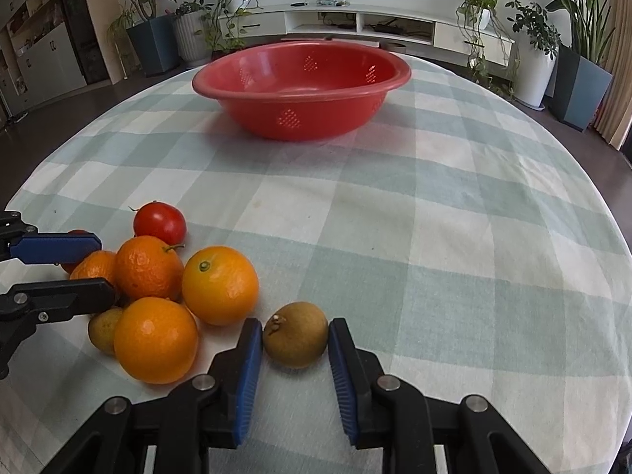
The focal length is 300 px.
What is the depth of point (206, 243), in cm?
17.6
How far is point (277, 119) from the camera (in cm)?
20.1
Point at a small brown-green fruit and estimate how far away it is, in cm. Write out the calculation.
Pixel: (296, 330)
Edges: (274, 361), (319, 308)
Size in the image = sqrt((319 - 274)^2 + (361 - 308)^2) = 70 px
Physical size: about 2.8 cm
Depth = focal length * physical size / size in the image = 300 * 2.8 / 70 = 12.0 cm
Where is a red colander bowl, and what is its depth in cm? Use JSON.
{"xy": [350, 80], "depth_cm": 28.3}
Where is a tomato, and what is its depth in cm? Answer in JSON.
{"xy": [159, 220], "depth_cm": 15.6}
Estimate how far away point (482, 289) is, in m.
0.138
